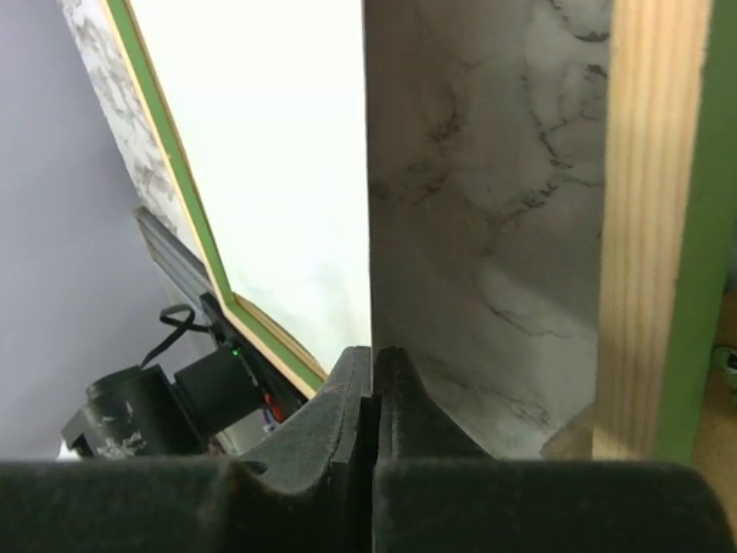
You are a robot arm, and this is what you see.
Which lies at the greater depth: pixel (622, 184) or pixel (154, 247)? Pixel (154, 247).
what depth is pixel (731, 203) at Roughly 9.5 cm.
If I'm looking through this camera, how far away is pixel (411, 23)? Roughly 15.1 cm.
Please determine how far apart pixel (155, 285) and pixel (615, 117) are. Roughly 71.3 cm.
